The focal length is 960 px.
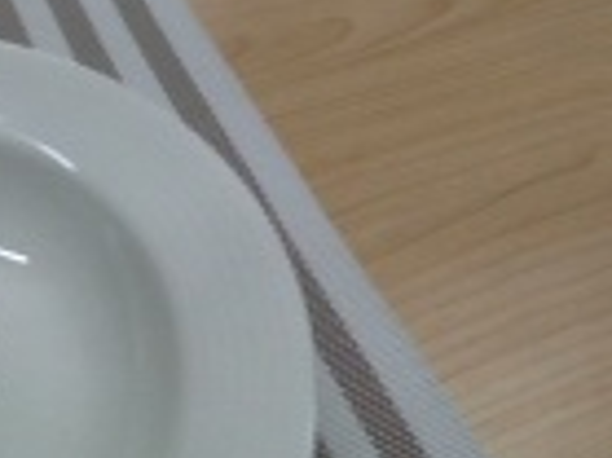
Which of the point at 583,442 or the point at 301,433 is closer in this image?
the point at 301,433

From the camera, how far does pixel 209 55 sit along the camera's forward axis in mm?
338

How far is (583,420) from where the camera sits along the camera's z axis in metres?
0.27

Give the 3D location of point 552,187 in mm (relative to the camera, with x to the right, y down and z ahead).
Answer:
(84, -15, 322)

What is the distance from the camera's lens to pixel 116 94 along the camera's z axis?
10.49 inches

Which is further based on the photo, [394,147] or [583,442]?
[394,147]

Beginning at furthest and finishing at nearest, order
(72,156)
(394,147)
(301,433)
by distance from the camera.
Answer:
(394,147)
(72,156)
(301,433)

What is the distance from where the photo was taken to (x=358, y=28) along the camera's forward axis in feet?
1.19

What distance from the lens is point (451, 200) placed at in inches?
12.26

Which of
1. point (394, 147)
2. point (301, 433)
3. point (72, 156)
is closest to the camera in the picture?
point (301, 433)

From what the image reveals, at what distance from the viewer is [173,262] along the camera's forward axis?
9.45 inches

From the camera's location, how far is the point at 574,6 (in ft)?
1.30

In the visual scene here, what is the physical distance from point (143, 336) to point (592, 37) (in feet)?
0.77

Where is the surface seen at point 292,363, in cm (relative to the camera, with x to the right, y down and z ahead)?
(-0.3, 3.0, 22.1)

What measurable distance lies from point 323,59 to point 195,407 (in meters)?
0.17

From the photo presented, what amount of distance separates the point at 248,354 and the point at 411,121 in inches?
5.38

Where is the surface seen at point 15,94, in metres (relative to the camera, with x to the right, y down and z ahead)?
(-0.080, -0.037, 0.264)

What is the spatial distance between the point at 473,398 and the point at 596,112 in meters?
0.14

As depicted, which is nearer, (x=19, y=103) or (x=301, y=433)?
(x=301, y=433)

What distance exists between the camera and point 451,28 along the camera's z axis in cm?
37.1

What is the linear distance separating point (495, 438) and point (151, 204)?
109mm

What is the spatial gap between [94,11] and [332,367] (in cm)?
16.4

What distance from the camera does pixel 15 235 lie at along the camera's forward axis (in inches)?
10.19
